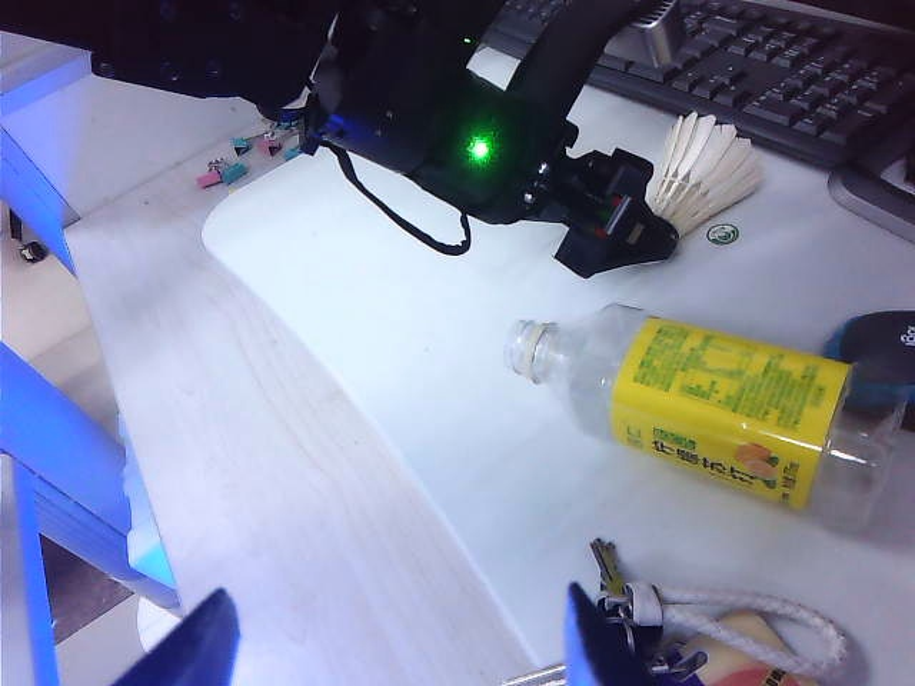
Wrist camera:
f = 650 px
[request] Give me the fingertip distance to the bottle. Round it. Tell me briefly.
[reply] My estimate: 20 centimeters.
